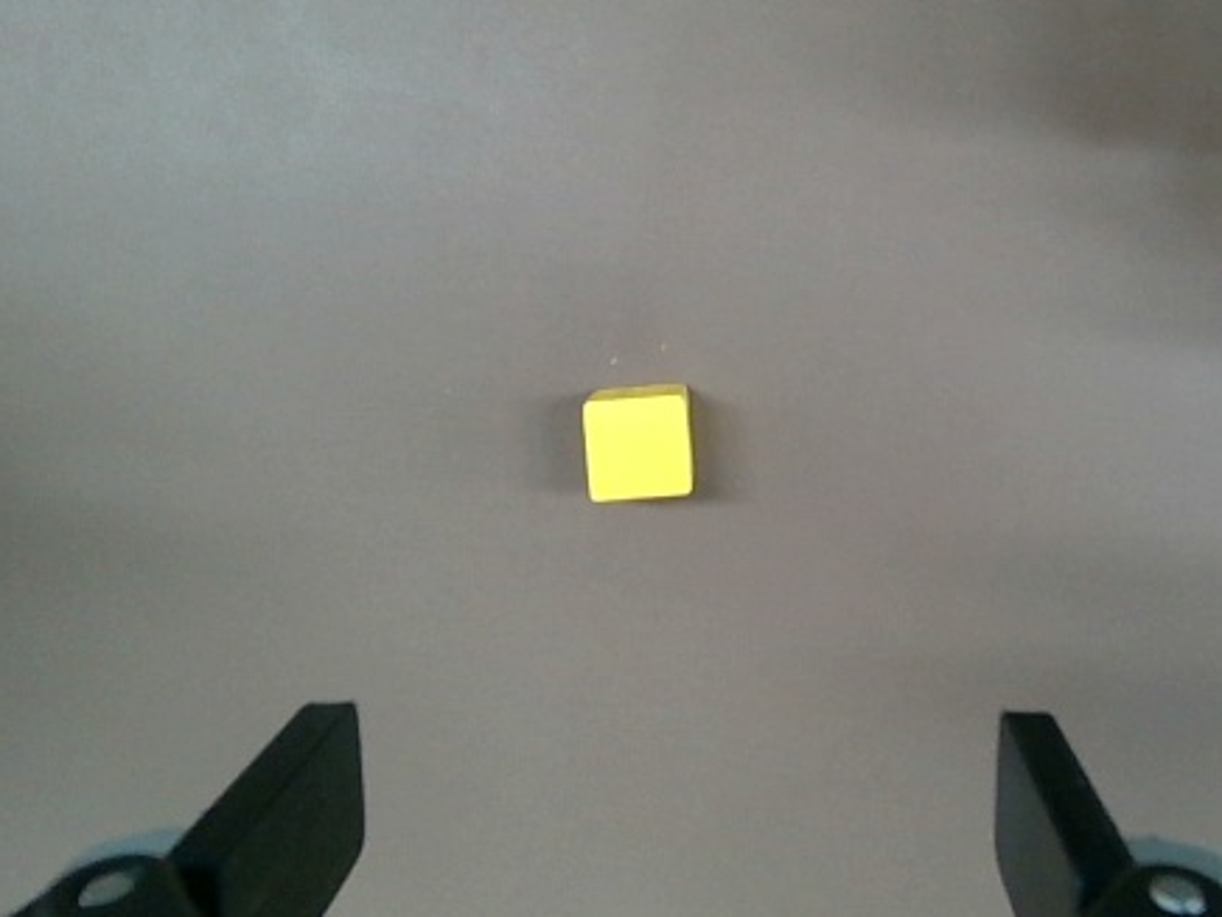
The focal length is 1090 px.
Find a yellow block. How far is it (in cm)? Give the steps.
Location: (637, 424)
Endpoints: (634, 387), (642, 498)
Span in the image = sqrt((642 - 634)^2 + (498 - 387)^2) = 111 px
Real span: about 5.4 cm
Distance from the camera = focal length * real span / span in the image = 1090 * 5.4 / 111 = 53.0 cm
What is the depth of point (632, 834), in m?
0.591
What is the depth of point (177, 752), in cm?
58.5
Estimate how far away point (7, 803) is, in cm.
58.6
